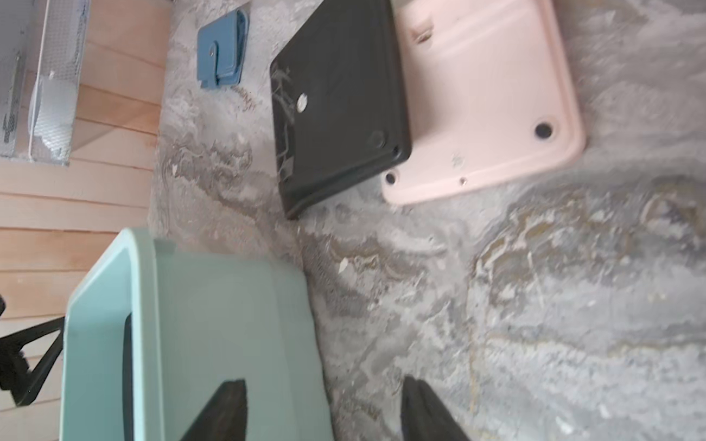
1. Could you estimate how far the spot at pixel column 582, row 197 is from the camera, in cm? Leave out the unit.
18.5
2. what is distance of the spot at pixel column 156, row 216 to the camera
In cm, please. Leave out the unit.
59.1
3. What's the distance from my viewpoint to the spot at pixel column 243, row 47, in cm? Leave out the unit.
41.5
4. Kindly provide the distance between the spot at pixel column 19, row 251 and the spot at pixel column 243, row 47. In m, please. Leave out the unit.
0.491
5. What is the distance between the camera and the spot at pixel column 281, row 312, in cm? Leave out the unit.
27.5
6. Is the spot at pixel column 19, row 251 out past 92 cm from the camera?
no
